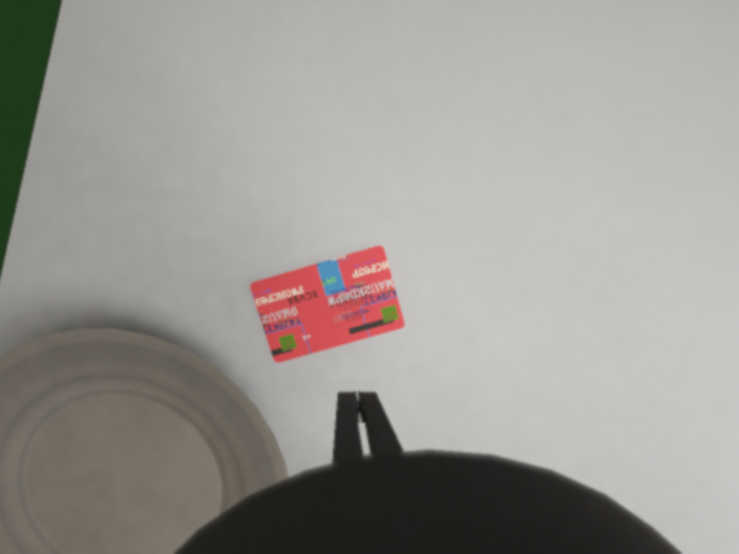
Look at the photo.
1. In terms of distance from the camera, by what margin does the spot at (693, 237) exceed the spot at (374, 5)?
Approximately 34mm.
2. distance camera the plate at pixel (96, 448)
Somewhere near 226mm.
3. I want the depth gap: how far behind the spot at (311, 111) is the spot at (521, 411)?
I'd say 36mm.
4. camera to the card at pixel (328, 303) distance pls
230mm or so.
5. How far is the spot at (531, 243) from where the picture was taken?
It's roughly 237mm from the lens.
